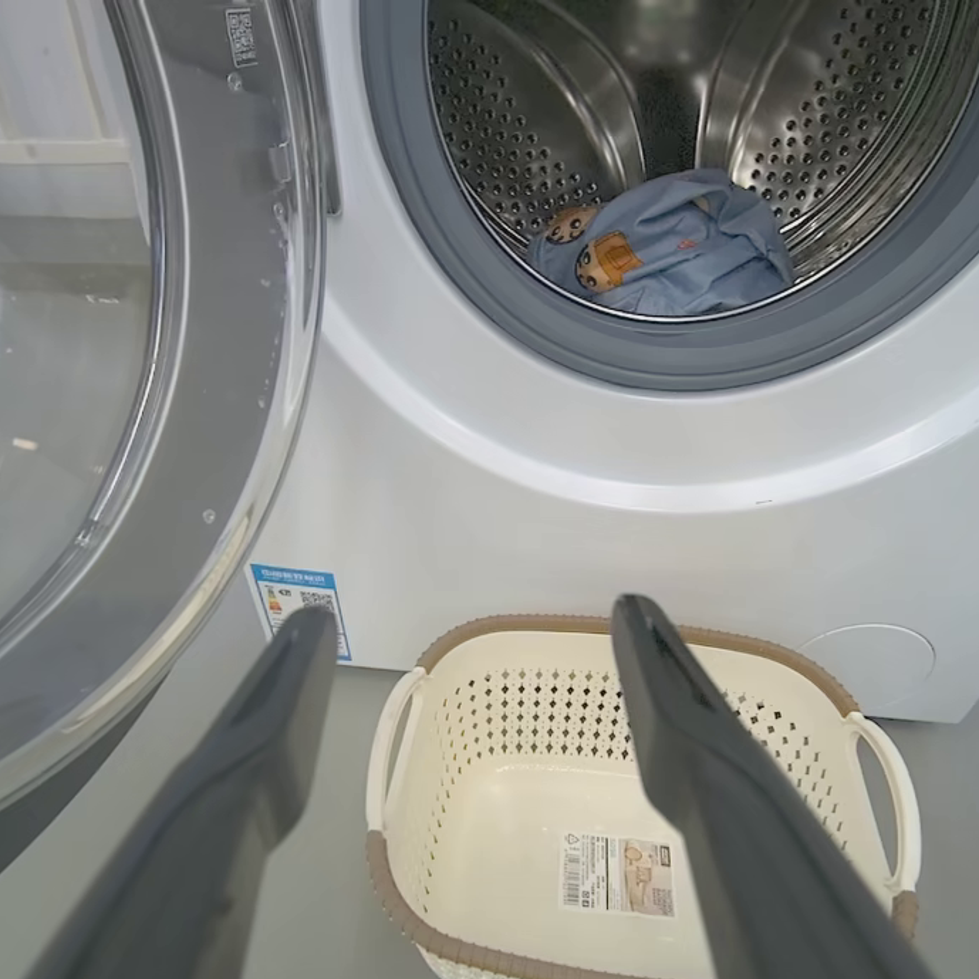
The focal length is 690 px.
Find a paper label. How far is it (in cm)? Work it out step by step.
Location: (613, 868)
Edge pixels: (561, 870), (673, 878)
Size in pixels = sqrt((673 - 561)**2 + (878 - 870)**2) = 112 px
Physical size ~ 7.6 cm
Distance = focal length * physical size / size in pixels = 690 * 7.6 / 112 = 46.8 cm
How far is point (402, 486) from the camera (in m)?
0.446
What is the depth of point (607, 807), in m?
0.508
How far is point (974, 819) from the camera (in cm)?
49.4
